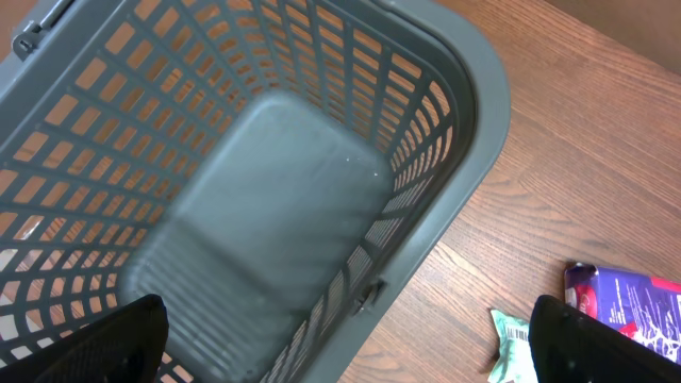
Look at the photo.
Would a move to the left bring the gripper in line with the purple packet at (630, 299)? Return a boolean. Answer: false
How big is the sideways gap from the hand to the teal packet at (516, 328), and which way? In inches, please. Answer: right by 1.8 in
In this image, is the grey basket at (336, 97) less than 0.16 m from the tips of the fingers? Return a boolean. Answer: false
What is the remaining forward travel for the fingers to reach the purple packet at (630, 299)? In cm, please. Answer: about 21.9 cm
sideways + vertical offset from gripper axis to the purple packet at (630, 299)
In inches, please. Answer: right by 12.6 in; down by 7.9 in
